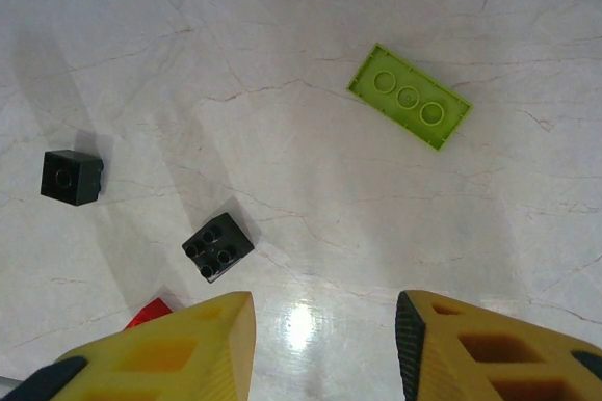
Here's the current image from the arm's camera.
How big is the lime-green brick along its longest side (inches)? 2.5 in.
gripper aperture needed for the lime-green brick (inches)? 1.2 in.
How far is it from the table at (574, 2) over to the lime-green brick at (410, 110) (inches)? 4.0 in.
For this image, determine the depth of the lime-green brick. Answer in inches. 9.1 in.
